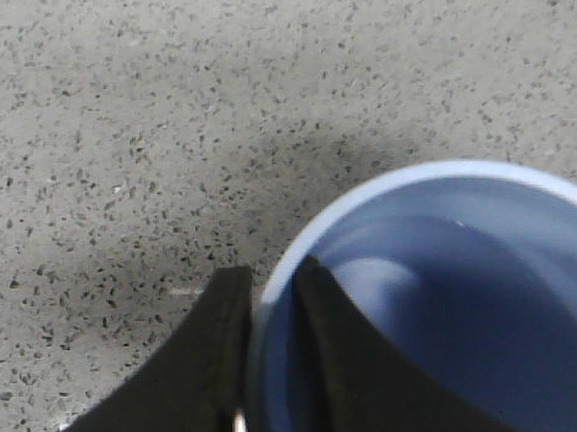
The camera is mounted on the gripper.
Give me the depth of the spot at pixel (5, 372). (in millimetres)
194 millimetres

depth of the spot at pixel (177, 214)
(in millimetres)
203 millimetres

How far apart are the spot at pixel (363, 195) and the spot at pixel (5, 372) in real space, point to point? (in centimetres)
14.0 centimetres

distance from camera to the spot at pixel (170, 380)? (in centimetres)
7.9 centimetres

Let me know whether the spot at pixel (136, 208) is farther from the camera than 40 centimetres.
no

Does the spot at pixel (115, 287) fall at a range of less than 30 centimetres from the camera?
yes

